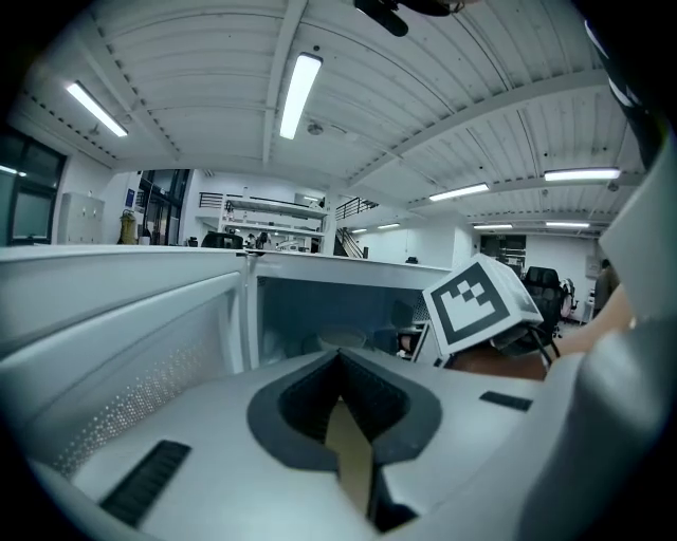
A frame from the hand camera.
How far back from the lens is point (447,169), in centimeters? 241.9 centimeters
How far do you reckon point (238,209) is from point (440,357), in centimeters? 330.8 centimeters
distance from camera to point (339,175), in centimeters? 337.2 centimeters
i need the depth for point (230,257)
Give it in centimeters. 14.3 centimeters
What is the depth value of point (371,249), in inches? 204.3 inches
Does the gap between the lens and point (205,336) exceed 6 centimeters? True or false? true
